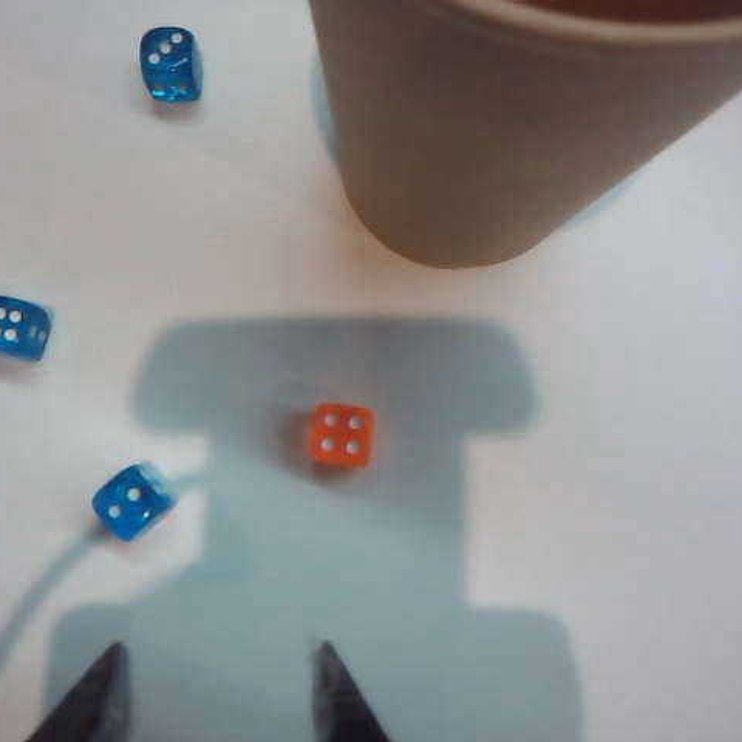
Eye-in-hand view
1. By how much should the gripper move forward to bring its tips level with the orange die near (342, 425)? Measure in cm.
4.9 cm
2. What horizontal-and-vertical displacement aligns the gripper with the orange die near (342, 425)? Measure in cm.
right by 1.9 cm, up by 0.1 cm
